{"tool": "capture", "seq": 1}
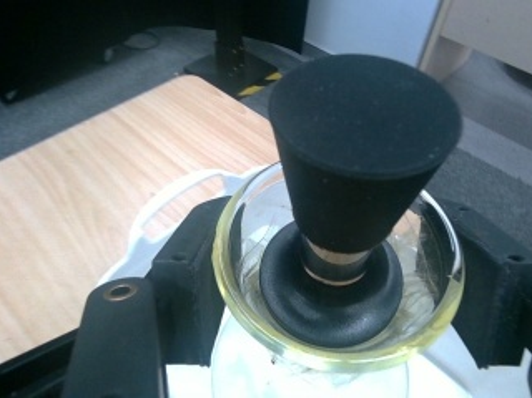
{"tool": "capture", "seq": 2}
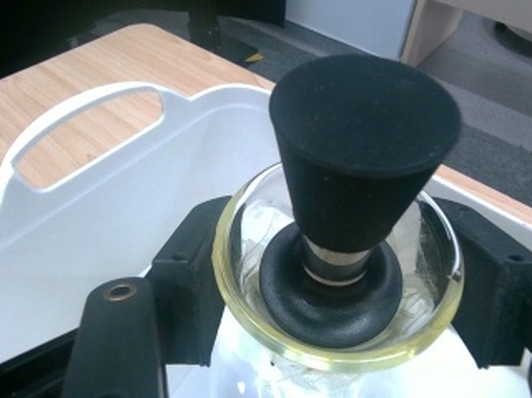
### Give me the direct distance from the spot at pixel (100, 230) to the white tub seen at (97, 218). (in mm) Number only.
10

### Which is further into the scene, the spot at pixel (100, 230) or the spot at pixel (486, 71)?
spot at pixel (486, 71)

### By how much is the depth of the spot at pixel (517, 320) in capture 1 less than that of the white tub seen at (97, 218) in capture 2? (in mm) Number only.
125

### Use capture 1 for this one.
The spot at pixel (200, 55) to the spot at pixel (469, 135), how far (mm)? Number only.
1249

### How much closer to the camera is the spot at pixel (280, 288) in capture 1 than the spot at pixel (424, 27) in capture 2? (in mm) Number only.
1225

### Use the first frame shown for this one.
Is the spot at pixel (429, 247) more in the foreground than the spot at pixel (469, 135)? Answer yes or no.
Yes

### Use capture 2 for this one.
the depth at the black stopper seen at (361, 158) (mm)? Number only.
37

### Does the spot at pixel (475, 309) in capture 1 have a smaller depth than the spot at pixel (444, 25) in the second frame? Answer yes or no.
Yes

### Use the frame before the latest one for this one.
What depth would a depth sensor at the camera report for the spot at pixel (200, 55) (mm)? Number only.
1728

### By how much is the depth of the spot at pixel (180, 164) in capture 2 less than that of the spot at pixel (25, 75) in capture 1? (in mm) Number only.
1265

